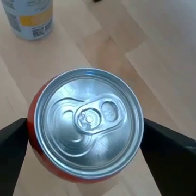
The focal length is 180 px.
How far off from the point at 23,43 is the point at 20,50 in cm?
1.1

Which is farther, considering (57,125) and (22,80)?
(22,80)

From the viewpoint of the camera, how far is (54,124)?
0.082 metres

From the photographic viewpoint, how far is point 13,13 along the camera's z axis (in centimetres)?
17.3

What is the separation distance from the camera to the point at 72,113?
86 mm

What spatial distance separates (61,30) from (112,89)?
173 mm

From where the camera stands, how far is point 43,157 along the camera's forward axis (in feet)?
0.262

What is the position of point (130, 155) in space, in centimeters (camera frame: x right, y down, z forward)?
(1.5, 2.7, 8.7)

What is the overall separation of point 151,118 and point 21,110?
0.516ft

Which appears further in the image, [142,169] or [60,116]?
[142,169]

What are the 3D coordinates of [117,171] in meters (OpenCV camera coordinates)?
(0.008, 0.033, 0.083)

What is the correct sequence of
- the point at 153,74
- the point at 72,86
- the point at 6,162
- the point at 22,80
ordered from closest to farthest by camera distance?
1. the point at 6,162
2. the point at 72,86
3. the point at 22,80
4. the point at 153,74

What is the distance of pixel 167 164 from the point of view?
88mm

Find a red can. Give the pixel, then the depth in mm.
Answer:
(85, 122), 86 mm

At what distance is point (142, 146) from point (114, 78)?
0.043m

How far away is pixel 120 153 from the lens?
87 millimetres

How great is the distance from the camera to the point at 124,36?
0.253m

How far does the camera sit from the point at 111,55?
0.241 meters
